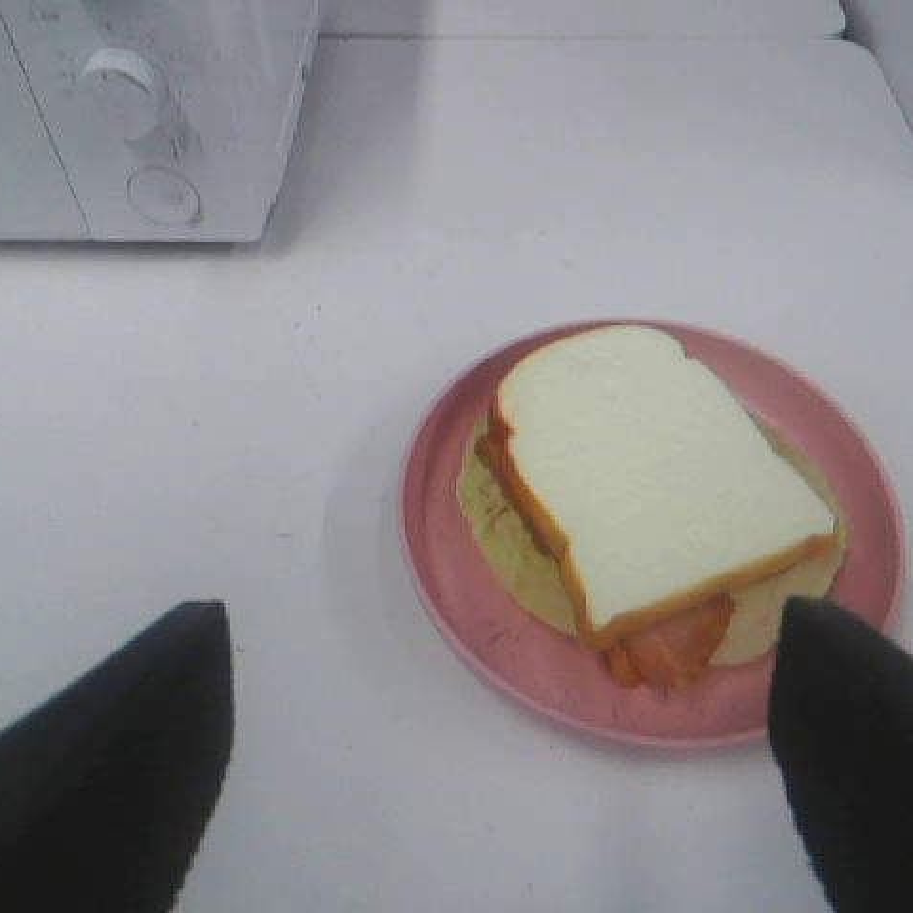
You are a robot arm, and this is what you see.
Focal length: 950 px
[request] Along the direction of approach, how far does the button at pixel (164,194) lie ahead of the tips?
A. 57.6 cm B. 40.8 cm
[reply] B
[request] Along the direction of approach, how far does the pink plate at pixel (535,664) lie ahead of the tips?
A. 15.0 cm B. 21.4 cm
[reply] B
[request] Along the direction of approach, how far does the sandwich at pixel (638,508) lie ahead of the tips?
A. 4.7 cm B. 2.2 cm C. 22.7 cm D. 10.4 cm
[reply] C
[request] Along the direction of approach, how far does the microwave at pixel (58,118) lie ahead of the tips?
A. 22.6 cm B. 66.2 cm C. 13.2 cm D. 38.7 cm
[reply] D
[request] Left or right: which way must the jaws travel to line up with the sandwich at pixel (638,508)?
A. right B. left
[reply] A
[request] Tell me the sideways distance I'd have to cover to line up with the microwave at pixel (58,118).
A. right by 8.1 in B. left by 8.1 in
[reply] B
